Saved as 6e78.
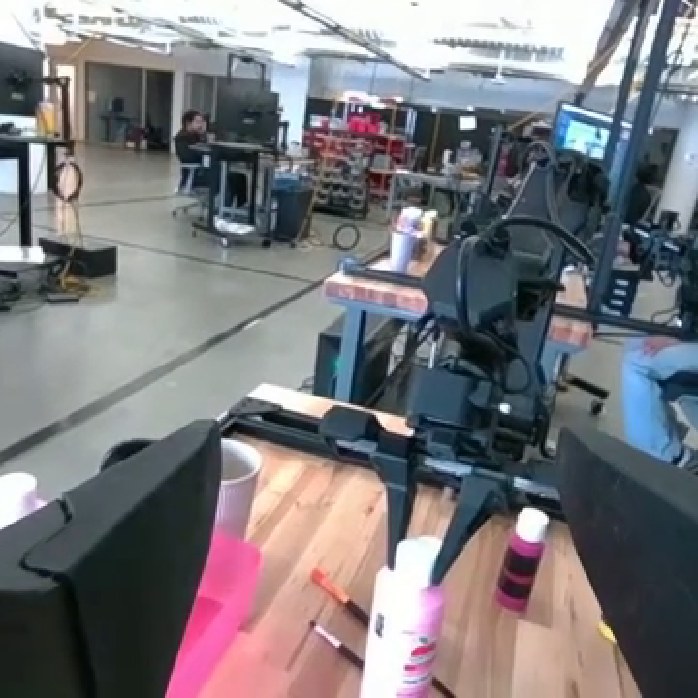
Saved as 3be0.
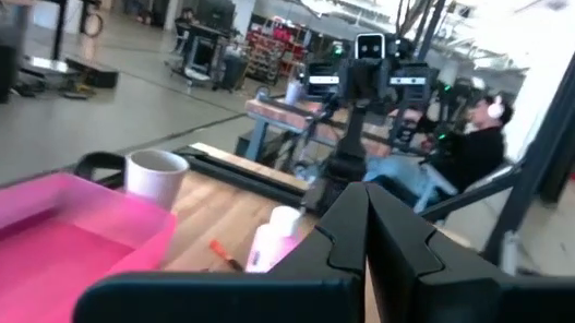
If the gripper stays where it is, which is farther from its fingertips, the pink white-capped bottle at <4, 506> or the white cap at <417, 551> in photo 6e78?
pink white-capped bottle
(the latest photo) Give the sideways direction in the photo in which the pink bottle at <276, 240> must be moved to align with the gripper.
right
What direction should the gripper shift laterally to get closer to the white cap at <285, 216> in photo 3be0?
left
